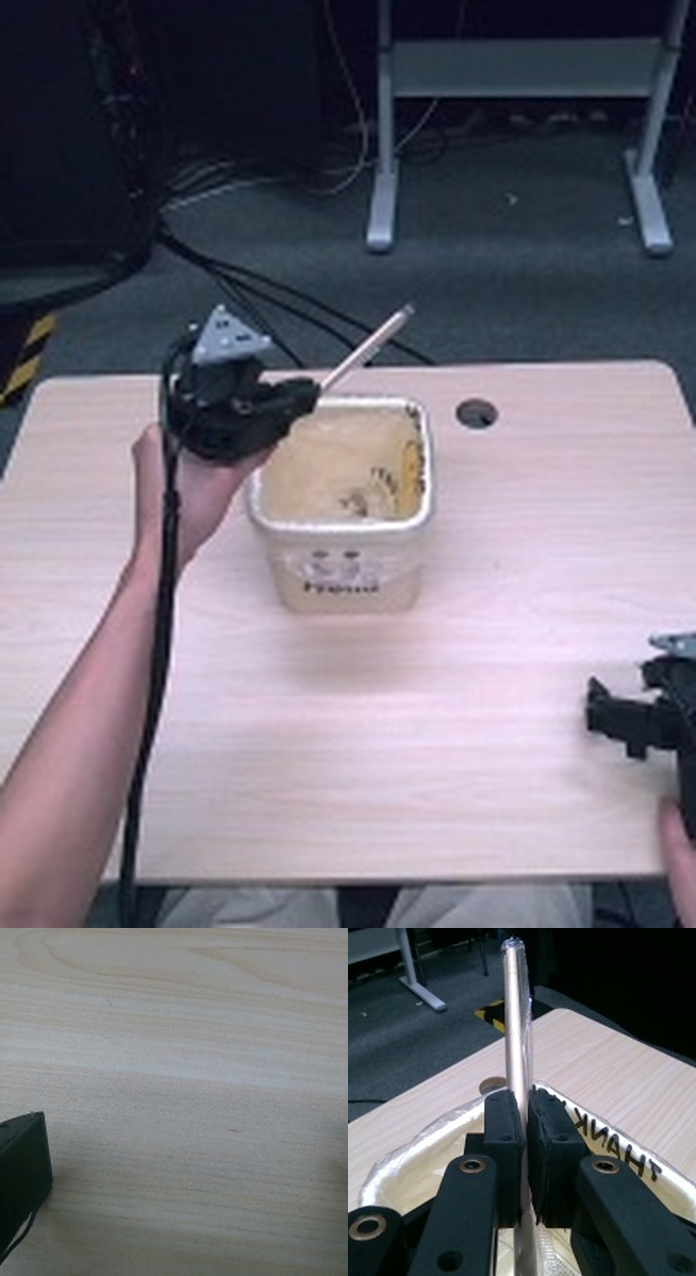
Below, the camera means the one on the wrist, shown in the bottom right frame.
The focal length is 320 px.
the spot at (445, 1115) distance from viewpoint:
22.2 centimeters.
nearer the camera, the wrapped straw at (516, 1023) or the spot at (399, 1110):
The wrapped straw at (516, 1023).
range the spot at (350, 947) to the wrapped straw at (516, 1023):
192.3 centimeters.
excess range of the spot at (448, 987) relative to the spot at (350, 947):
41.7 centimeters.
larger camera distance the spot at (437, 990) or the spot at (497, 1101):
The spot at (437, 990).
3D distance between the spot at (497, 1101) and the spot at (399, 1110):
36.2 centimeters.
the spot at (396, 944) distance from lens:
178.7 centimeters.
